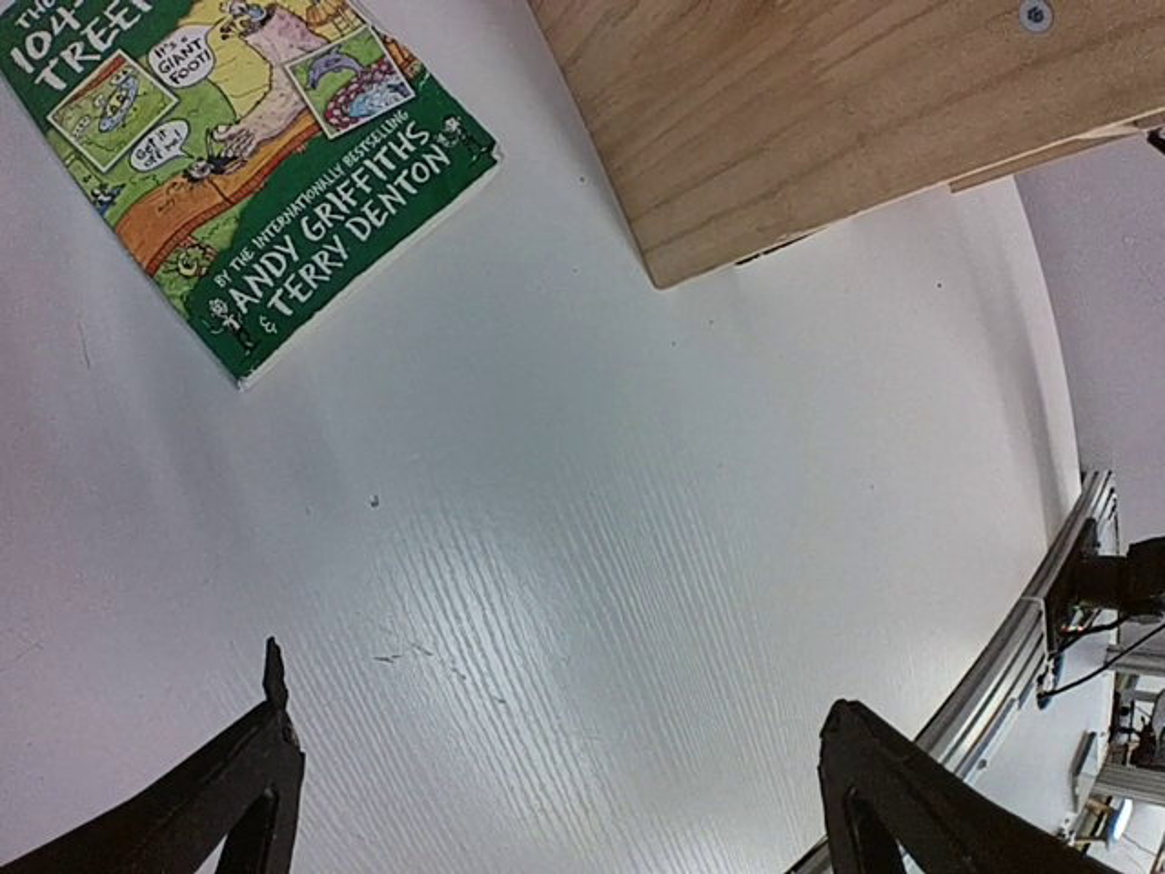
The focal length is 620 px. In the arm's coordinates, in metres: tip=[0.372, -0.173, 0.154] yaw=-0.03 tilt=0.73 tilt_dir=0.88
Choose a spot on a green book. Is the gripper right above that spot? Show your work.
Green book: at (264, 146)
Where the gripper would land: (377, 602)
Error right in the image ≈ -0.058 m
Error up in the image ≈ 0.163 m
Image right, in the arm's axes = (cos(yaw), sin(yaw)) = (cos(-0.03), sin(-0.03)) = (1.000, -0.030)
Image up, in the arm's axes = (-sin(yaw), cos(yaw)) = (0.030, 1.000)
Move = error right · image right + error up · image up = -0.058 · (1.000, -0.030) + 0.163 · (0.030, 1.000) = (-0.053, 0.165) m
New position = tip + move = (0.372, -0.173) + (-0.053, 0.165) = (0.319, -0.008) m
Distance to move = √((-0.053)² + 0.165²) = 0.173 m
Lined up (within 0.02 m)? 0.173 ≥ 0.02, so no
